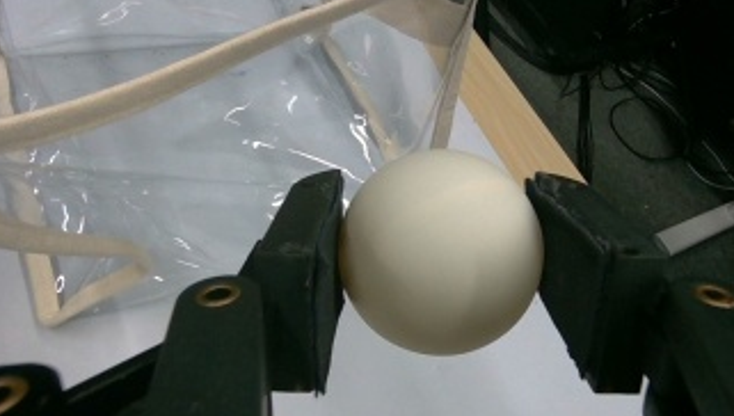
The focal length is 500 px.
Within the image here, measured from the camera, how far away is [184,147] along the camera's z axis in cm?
35.3

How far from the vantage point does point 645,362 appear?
72 millimetres

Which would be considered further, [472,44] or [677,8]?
[677,8]

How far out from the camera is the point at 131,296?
0.29 meters

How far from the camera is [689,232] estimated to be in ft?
4.22

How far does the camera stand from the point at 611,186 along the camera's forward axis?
1326mm

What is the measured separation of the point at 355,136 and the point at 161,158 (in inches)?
5.61

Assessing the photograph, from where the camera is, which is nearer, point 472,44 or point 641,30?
point 472,44

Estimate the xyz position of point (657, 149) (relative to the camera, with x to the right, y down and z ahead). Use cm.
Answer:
(88.2, -17.7, 144.7)

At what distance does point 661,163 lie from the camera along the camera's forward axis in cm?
141.9

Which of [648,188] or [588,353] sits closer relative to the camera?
[588,353]

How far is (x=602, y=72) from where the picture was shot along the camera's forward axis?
1582 mm

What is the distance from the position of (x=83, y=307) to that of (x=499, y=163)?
0.31 meters

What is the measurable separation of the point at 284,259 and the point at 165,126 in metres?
0.32

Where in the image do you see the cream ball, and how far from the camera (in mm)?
[440,250], 81 mm

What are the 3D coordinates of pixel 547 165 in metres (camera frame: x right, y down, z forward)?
(0.171, -0.040, 0.461)

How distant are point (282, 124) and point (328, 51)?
95mm

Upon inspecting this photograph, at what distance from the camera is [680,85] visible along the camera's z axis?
60.64 inches
